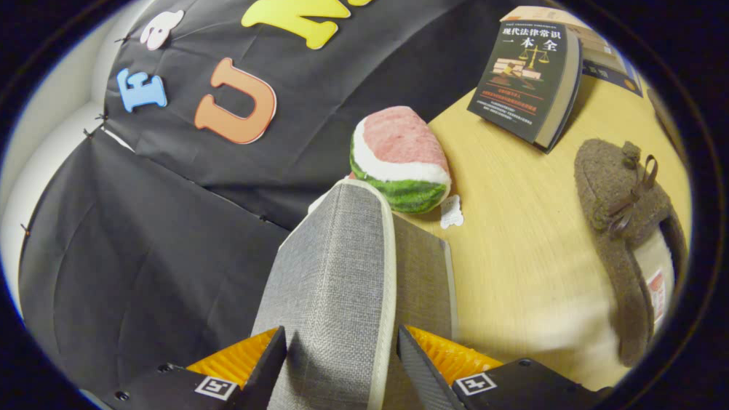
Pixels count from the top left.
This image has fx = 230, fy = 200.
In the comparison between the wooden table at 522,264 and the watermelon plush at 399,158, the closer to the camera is the wooden table.
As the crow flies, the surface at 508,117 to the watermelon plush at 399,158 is 189 millimeters.
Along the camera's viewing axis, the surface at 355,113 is 633 millimeters out.
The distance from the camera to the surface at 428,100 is 577 millimeters.
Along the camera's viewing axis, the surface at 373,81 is 555 millimeters out.
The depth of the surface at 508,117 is 274 millimeters.
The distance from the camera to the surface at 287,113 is 650 millimeters.
